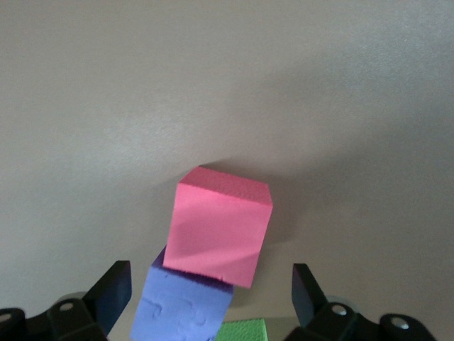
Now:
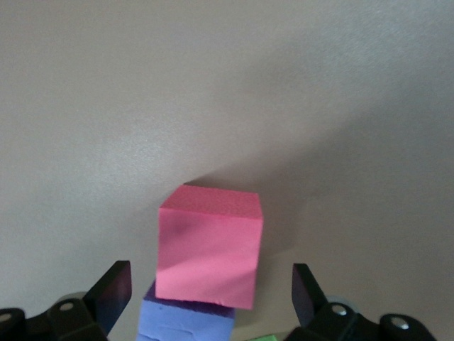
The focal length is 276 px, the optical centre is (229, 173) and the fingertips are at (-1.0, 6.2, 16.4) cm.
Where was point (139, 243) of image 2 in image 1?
[149, 216]
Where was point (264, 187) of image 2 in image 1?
[274, 179]
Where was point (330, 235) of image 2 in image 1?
[330, 232]
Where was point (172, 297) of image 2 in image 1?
[177, 267]
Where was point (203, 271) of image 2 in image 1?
[210, 247]
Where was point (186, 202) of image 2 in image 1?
[202, 181]
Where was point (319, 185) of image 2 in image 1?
[326, 184]
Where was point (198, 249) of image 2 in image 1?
[209, 225]
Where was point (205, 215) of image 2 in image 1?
[220, 195]
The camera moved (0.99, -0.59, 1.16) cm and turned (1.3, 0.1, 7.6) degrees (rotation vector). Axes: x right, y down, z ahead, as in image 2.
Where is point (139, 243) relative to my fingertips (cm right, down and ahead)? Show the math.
Same point in image 1: (149, 216)
Lens distortion: small
With the camera's turn undone = (149, 216) rotated by (-1.3, -0.1, -7.6) degrees = (155, 233)
Disparity in x = 155 - 139 = 16 px
Pixels from centre = 155 - 229 = -74 px
Depth = (focal length · move right - pixels from centre · move ahead) / disparity = (276 · 0.99 - (-74) · 1.16) / 16 = (273.24 - (-85.84)) / 16 = 359.08 / 16 = 22.4 cm
Right of the camera = (x - centre x) · depth / focal length = (139 - 229) · 22.4 / 276 = -7.3 cm
Down from the camera = (y - centre y) · depth / focal length = (243 - 173) · 22.4 / 276 = 5.7 cm
Offset = (right, down, depth) - fingertips = (-7.3, 5.7, 22.4) - (-1.0, 6.2, 16.4) = (-6.3, -0.5, 6.0) cm
Between the fingers? no
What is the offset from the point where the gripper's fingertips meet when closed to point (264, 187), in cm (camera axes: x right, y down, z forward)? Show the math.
Same point in image 1: (274, 179)
Lens distortion: small
With the camera's turn undone = (274, 179) rotated by (-1.3, -0.1, -7.6) degrees = (274, 179)
Disparity in x = 274 - 264 = 10 px
Pixels from centre = 274 - 229 = 45 px
Depth = (focal length · move right - pixels from centre · move ahead) / disparity = (276 · 0.99 - 45 · 1.16) / 10 = (273.24 - 52.2) / 10 = 221.04 / 10 = 22.1 cm
Right of the camera = (x - centre x) · depth / focal length = (264 - 229) · 22.1 / 276 = 2.8 cm
Down from the camera = (y - centre y) · depth / focal length = (187 - 173) · 22.1 / 276 = 1.1 cm
Offset = (right, down, depth) - fingertips = (2.8, 1.1, 22.1) - (-1.0, 6.2, 16.4) = (3.8, -5.1, 5.7) cm
Between the fingers? no
